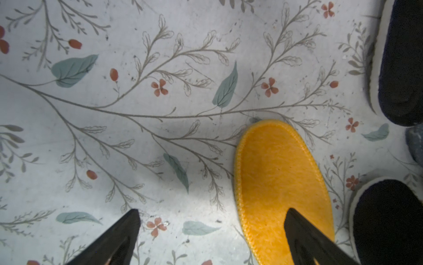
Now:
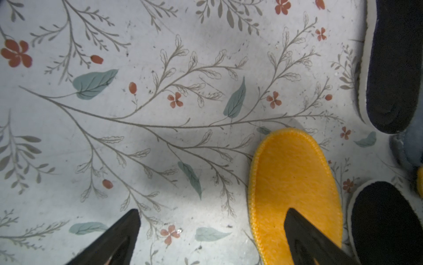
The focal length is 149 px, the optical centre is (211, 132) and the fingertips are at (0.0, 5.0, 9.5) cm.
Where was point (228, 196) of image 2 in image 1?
[217, 191]
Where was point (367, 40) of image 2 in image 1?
[384, 15]
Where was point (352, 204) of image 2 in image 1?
[356, 203]
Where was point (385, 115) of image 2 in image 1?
[401, 105]
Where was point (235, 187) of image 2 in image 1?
[224, 181]
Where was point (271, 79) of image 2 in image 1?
[267, 64]
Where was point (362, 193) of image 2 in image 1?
[367, 192]
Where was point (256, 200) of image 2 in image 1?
[244, 199]
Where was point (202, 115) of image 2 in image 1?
[189, 104]
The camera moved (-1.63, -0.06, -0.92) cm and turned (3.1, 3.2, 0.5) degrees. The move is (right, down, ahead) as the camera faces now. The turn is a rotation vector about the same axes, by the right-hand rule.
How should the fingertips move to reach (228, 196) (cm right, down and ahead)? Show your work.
Match in image 1: (217, 191)
Lens distortion: small
With the camera's turn undone = (217, 191) rotated by (-3.1, -3.2, -0.5) degrees = (209, 200)
Parallax in x = 209 - 228 = -19 px
Pixels from centre = 209 - 211 = -2 px
Depth = (focal length * move right - pixels from centre * move ahead) / parallax = (149 * (-1.63) - (-2) * (-0.92)) / (-19) = (-242.87 - 1.84) / (-19) = -244.71 / (-19) = 12.9 cm
Right of the camera ≈ 1.5 cm
Down from the camera ≈ 5.2 cm
From the fingertips = (right, down, depth) - fingertips = (1.5, 5.2, 12.9) - (0.0, 5.0, 9.5) = (1.5, 0.2, 3.4) cm
Is that point where the fingertips would close? no
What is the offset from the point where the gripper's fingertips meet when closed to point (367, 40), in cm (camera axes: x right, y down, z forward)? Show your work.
Match in image 1: (384, 15)
Lens distortion: small
With the camera's turn undone = (384, 15) rotated by (-3.1, -3.2, -0.5) degrees = (359, 32)
Parallax in x = 359 - 367 = -8 px, too small to triangulate
Depth ≈ 14.0 cm
Right of the camera ≈ 14.8 cm
Down from the camera ≈ -8.1 cm
From the fingertips = (right, down, depth) - fingertips = (14.8, -8.1, 14.0) - (0.0, 5.0, 9.5) = (14.8, -13.1, 4.5) cm
Is that point where the fingertips would close? no
